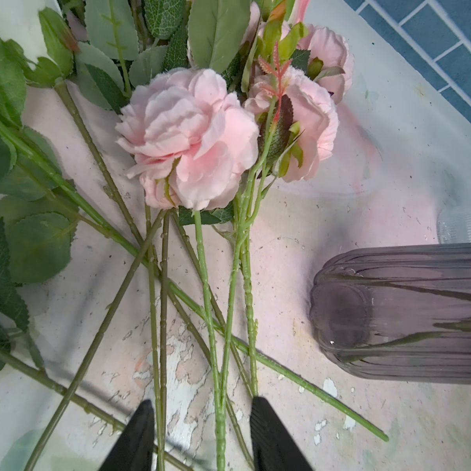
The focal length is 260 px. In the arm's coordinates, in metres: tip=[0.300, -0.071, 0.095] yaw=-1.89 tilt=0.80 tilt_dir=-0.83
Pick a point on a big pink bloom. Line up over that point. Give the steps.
Big pink bloom: pixel (328, 44)
Spot straight below the gripper: (144, 363)
Gap right in the picture ≈ 0.125 m
Gap up in the picture ≈ 0.229 m
Picture right, in the arm's axes = (cos(yaw), sin(yaw)) = (cos(-1.89), sin(-1.89)) = (-0.314, -0.949)
Picture up, in the arm's axes = (-sin(yaw), cos(yaw)) = (0.949, -0.314)
Move = gap right × picture right + gap up × picture up = 0.125 × (-0.314, -0.949) + 0.229 × (0.949, -0.314) = (0.178, -0.191) m
New position = tip + move = (0.300, -0.071) + (0.178, -0.191) = (0.478, -0.262) m
Distance to move = √(0.178² + (-0.191)²) = 0.261 m
Lined up before the move (within 0.02 m)? 0.261 ≥ 0.02, so no
